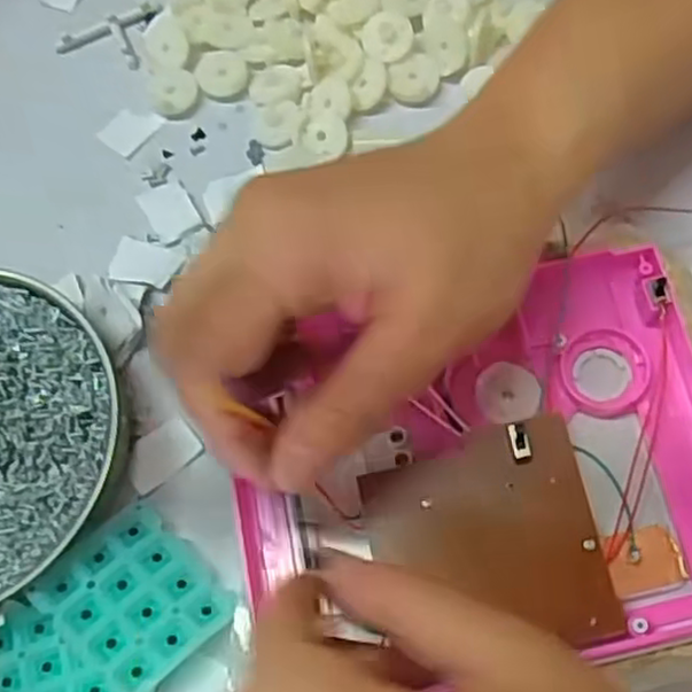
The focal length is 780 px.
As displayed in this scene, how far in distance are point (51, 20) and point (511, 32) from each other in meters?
0.221

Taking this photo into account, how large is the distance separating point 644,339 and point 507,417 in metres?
0.057

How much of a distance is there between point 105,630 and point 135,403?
91 millimetres

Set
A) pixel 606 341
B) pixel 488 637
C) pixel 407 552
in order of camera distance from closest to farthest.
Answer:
pixel 488 637
pixel 407 552
pixel 606 341

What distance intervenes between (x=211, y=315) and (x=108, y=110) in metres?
0.222

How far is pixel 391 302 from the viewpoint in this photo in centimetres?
20.7

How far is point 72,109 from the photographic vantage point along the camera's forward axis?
15.34 inches

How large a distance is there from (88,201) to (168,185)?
0.112 feet

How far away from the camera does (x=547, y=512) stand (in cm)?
24.6

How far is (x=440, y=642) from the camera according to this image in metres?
0.182

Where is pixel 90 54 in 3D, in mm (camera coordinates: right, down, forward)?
(-118, -135, 400)

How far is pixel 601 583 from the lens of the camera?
0.772ft

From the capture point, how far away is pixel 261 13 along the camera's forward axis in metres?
0.384

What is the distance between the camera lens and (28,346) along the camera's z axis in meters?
0.327

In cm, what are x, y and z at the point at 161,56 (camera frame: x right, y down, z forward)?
(-8.3, -13.2, 38.9)

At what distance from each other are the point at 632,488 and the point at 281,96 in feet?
0.770

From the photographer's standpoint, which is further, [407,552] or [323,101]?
[323,101]

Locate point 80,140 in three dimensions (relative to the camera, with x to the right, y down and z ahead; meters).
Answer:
(-0.117, -0.091, 0.381)

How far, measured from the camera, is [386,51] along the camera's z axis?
1.192 ft

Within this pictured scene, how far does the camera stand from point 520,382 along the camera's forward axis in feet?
0.904

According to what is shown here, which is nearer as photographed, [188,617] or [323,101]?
[188,617]

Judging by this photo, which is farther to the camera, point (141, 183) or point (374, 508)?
point (141, 183)

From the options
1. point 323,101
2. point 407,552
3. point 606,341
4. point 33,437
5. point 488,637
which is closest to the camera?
point 488,637
